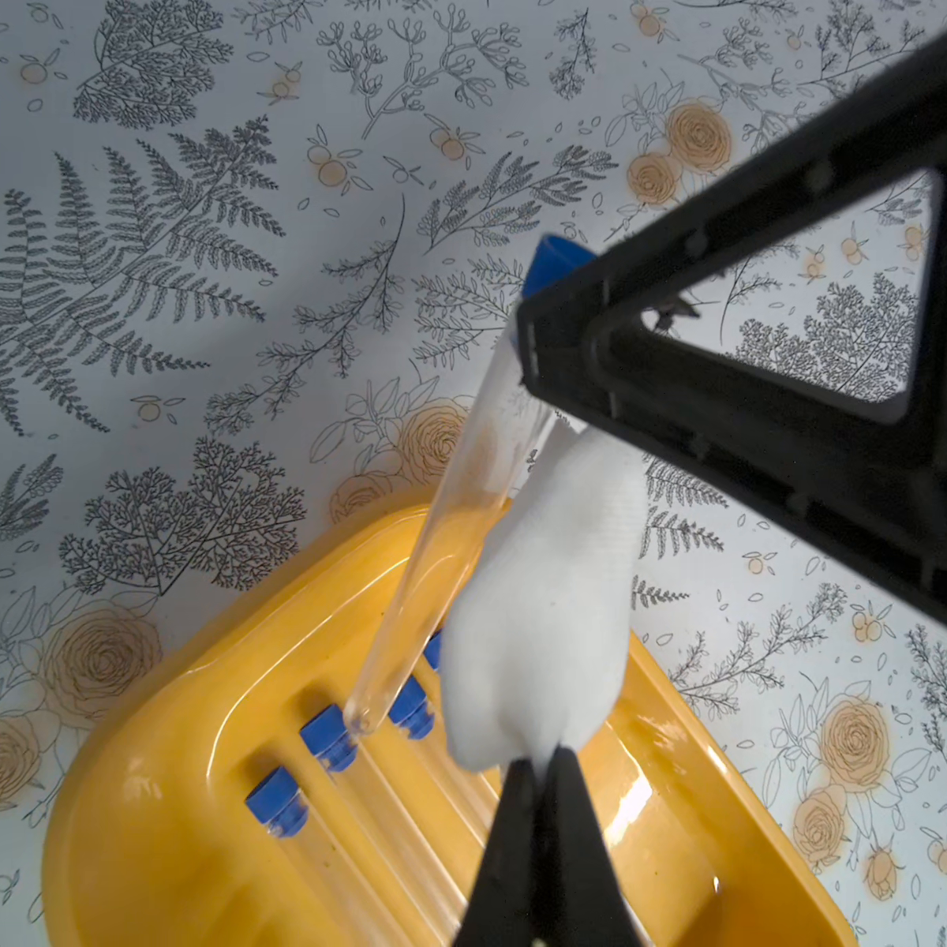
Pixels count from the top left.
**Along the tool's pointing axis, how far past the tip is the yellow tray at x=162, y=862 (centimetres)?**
I'd say 3.2 centimetres.

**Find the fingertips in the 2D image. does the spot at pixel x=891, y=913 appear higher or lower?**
The spot at pixel x=891, y=913 is lower in the 2D image.

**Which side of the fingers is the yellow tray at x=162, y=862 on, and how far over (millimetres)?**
Probably 114 millimetres to the left.

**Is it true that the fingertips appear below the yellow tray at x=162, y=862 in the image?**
No.

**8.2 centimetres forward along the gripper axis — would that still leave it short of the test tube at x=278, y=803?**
no

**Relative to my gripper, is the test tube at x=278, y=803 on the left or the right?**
For the test tube at x=278, y=803, it's left.

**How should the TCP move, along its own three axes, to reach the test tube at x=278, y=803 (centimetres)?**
The gripper should go 9.1 centimetres to the left, 9.5 centimetres down and 5.5 centimetres forward.

